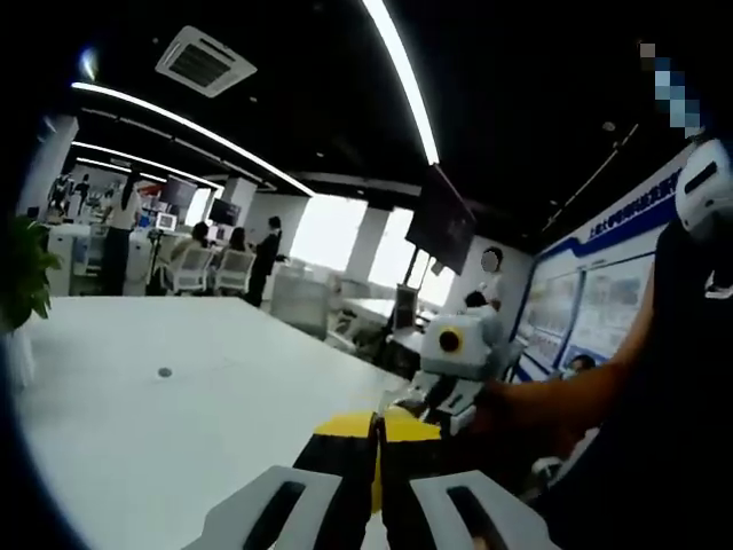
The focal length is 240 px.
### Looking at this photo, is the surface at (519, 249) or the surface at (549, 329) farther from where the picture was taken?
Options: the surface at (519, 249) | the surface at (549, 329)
the surface at (519, 249)

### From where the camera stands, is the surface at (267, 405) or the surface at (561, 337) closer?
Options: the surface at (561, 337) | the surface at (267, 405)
the surface at (267, 405)

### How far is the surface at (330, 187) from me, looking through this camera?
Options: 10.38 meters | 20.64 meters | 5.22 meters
5.22 meters

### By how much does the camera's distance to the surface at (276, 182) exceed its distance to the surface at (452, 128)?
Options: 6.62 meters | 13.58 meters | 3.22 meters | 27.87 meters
3.22 meters

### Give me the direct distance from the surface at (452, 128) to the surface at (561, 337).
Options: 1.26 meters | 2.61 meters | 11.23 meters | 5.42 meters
2.61 meters

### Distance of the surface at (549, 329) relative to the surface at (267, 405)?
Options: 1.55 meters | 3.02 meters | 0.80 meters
3.02 meters

